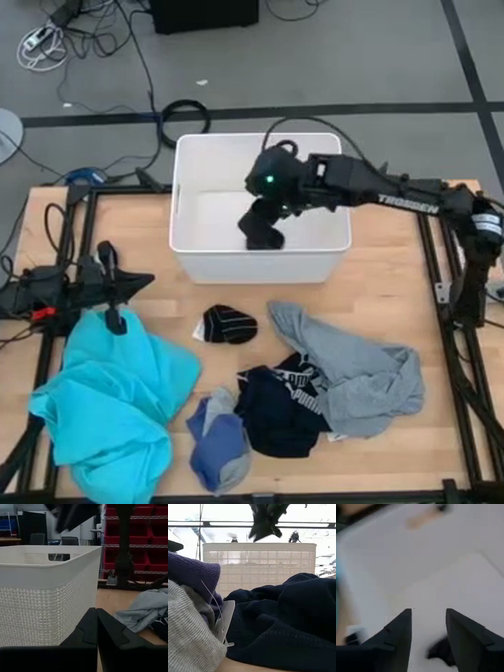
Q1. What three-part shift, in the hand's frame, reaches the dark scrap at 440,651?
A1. right: 4.3 cm / down: 17.2 cm / forward: 14.8 cm

